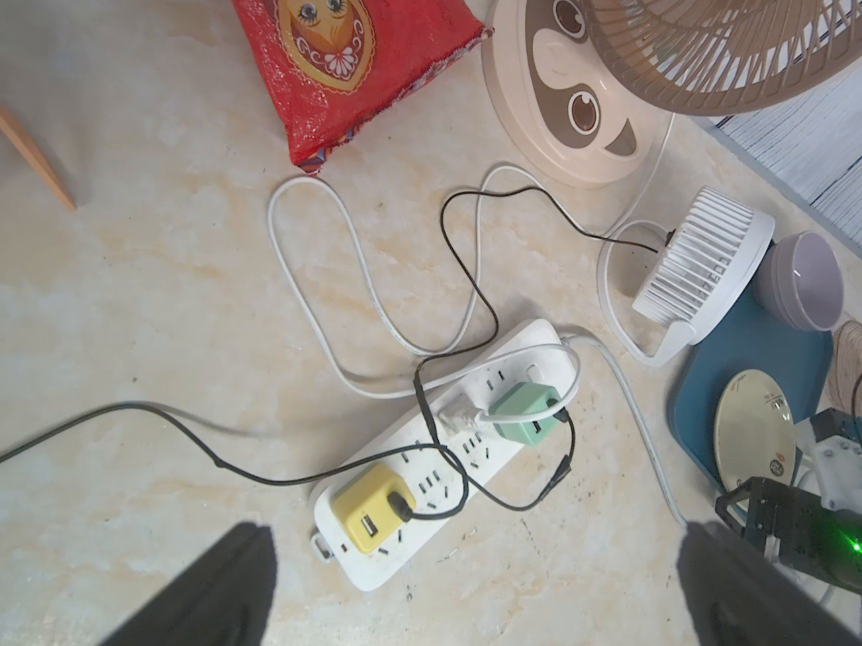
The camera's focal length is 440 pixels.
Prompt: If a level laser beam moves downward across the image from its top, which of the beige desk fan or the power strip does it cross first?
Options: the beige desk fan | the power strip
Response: the beige desk fan

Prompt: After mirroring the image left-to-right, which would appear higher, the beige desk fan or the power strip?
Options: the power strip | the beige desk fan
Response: the beige desk fan

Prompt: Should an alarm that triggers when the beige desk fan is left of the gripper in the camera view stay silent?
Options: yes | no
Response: yes

